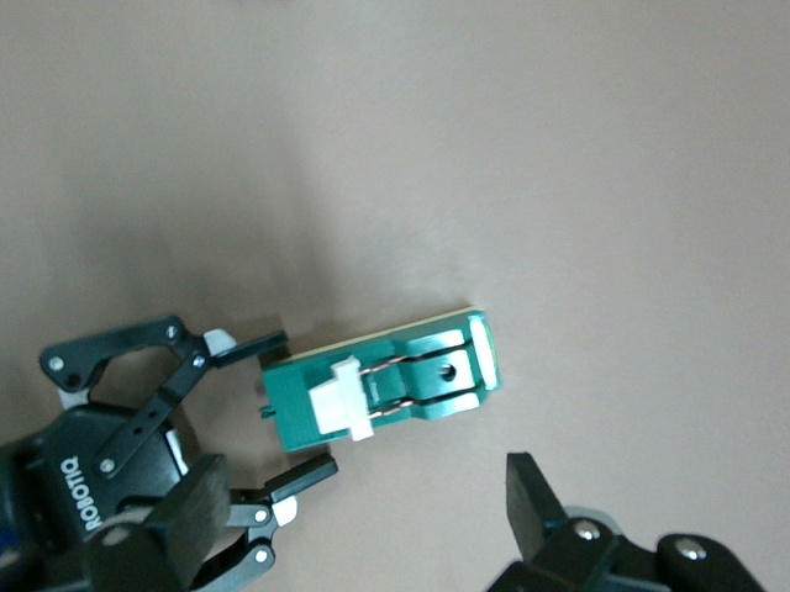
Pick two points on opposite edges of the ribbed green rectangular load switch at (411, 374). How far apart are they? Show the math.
Real size ≈ 12.2 cm
Edge pixels: (262, 414), (494, 352)
Size in pixels = sqrt((494 - 262)^2 + (414 - 352)^2) = 240 px
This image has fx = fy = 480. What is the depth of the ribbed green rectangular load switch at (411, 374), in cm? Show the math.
Depth = focal length * real size / size in pixels = 480 * 12.2 / 240 = 24.4 cm
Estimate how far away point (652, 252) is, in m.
0.284
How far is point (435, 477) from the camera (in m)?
0.280
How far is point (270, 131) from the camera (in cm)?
26.1
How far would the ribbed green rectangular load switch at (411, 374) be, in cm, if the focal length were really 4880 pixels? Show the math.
Depth = focal length * real size / size in pixels = 4880 * 12.2 / 240 = 248.1 cm
